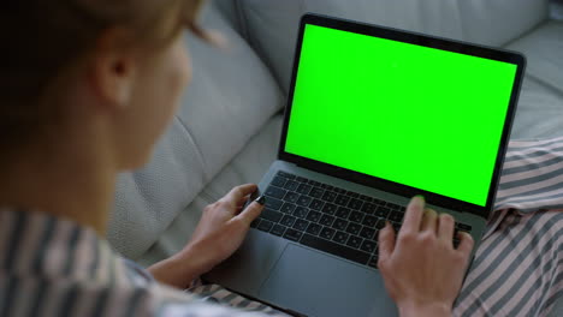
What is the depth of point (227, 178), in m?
1.635
